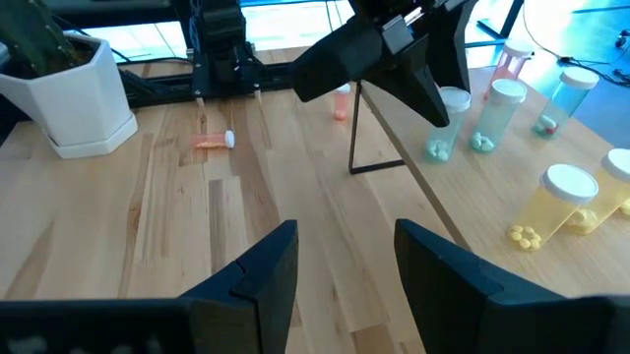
Query: If the pink medicine bottle @ x=517, y=48 were perfectly sharp in this shot, would any blur on the white cap @ x=567, y=181 come from it being behind the focus or in front of the focus?
Result: In front of the focus.
Query: If a ripple spread out evenly in all directions from the camera, which object would it pass first, the pink medicine bottle @ x=517, y=48 or the white cap @ x=567, y=181?
Result: The white cap.
Query: Were the white cap @ x=567, y=181 exchanged with an item placed at the very middle of the picture, in which direction, right or left, would the item be carried?
Result: Right.
